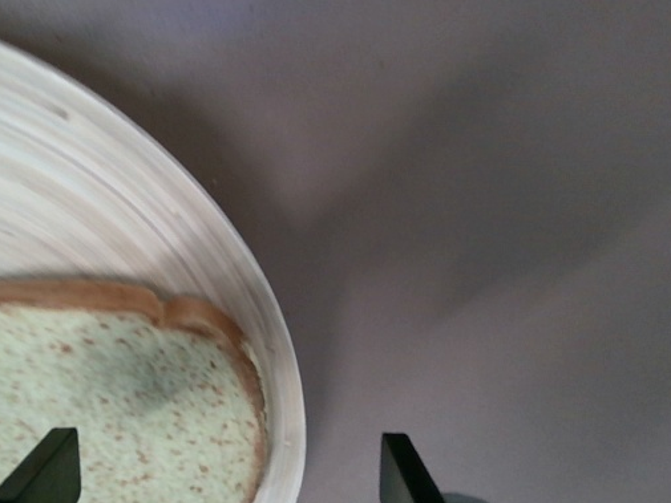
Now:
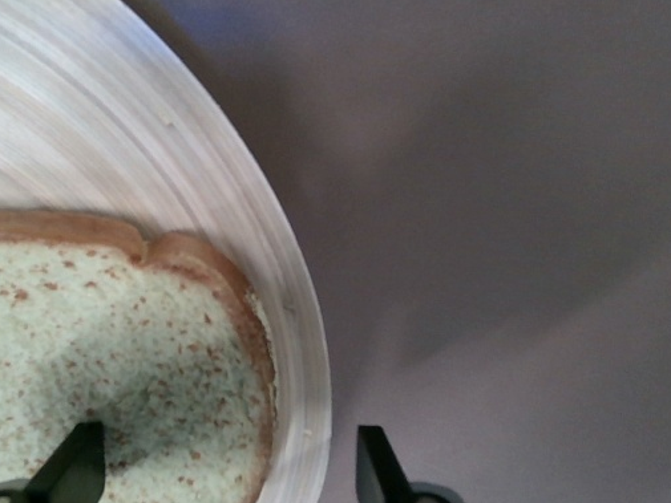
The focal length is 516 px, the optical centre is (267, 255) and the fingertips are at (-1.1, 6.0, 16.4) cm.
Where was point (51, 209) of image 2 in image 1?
[86, 274]
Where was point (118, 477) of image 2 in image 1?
[141, 488]
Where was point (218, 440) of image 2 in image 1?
[221, 456]
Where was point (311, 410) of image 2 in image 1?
[290, 426]
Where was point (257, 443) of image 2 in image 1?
[252, 458]
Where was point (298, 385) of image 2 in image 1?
[279, 407]
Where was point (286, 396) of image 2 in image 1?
[272, 417]
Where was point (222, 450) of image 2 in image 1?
[225, 464]
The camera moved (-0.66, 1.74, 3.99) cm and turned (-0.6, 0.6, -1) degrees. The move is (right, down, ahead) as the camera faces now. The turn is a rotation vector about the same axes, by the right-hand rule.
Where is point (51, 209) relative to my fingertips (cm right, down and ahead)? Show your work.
Same point in image 1: (86, 274)
Lens distortion: small
With the camera's turn undone = (86, 274) rotated by (0.6, -0.6, 1) degrees = (80, 265)
Disparity in y = 265 - 209 = 56 px
Pixels from centre = 265 - 255 = 10 px
Depth = (focal length · move down - pixels from centre · move ahead) / disparity = (516 · 1.74 - 10 · 3.99) / 56 = (897.84 - 39.9) / 56 = 857.94 / 56 = 15.3 cm
Right of the camera = (x - centre x) · depth / focal length = (51 - 267) · 15.3 / 516 = -6.4 cm
Down from the camera = (y - centre y) · depth / focal length = (209 - 255) · 15.3 / 516 = -1.4 cm
From the fingertips = (right, down, depth) - fingertips = (-6.4, -1.4, 15.3) - (-1.1, 6.0, 16.4) = (-5.3, -7.4, -1.1) cm
If I closed now, would that point be between the fingertips? no
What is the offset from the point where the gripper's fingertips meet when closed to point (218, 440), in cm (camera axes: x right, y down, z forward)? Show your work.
Same point in image 1: (221, 456)
Lens distortion: small
With the camera's turn undone = (221, 456) rotated by (0.6, -0.6, 1) degrees = (212, 449)
Disparity in y = 449 - 440 = 9 px, too small to triangulate
Depth by eye ≈ 14.5 cm
Right of the camera = (x - centre x) · depth / focal length = (218 - 267) · 14.5 / 516 = -1.4 cm
Down from the camera = (y - centre y) · depth / focal length = (440 - 255) · 14.5 / 516 = 5.2 cm
From the fingertips = (right, down, depth) - fingertips = (-1.4, 5.2, 14.5) - (-1.1, 6.0, 16.4) = (-0.3, -0.8, -1.9) cm
If I closed now, would that point be between the fingertips? yes
